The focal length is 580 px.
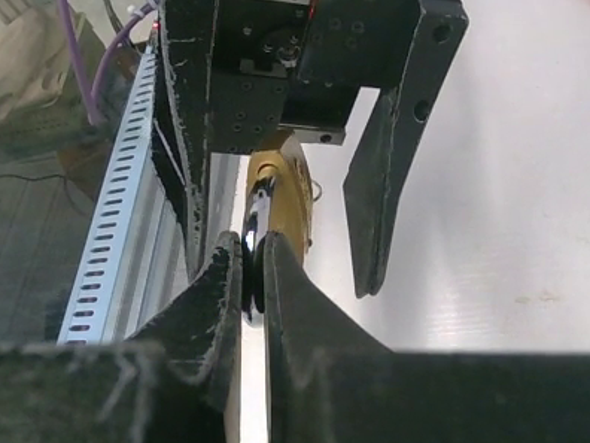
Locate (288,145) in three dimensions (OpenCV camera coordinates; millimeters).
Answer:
(-2, -25, 191)

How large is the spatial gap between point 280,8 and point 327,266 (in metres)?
0.197

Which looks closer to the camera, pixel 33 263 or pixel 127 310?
pixel 127 310

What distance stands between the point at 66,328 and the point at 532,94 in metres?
0.374

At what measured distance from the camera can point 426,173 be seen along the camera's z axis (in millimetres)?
400

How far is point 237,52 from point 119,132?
0.306 m

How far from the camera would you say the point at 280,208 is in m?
0.174

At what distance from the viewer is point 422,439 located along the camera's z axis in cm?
3.3

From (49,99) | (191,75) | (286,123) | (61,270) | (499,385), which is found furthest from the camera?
(49,99)

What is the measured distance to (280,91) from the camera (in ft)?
0.854

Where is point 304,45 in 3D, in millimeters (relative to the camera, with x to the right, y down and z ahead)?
(4, -74, 239)

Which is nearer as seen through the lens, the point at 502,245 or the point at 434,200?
the point at 502,245

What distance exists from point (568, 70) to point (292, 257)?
0.361 metres

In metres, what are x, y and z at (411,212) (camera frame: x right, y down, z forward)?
(0.077, -0.006, 0.388)

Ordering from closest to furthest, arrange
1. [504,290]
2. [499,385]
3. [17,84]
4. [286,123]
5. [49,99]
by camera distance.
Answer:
[499,385], [286,123], [504,290], [49,99], [17,84]

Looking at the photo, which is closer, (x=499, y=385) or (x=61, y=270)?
(x=499, y=385)

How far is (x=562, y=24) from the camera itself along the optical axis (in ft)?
1.407

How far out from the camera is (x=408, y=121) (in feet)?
0.783

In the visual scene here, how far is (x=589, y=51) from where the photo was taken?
411 millimetres

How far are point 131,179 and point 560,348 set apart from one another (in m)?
0.337

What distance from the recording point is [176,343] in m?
0.080

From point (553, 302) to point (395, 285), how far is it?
0.290ft

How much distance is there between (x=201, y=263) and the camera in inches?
9.08
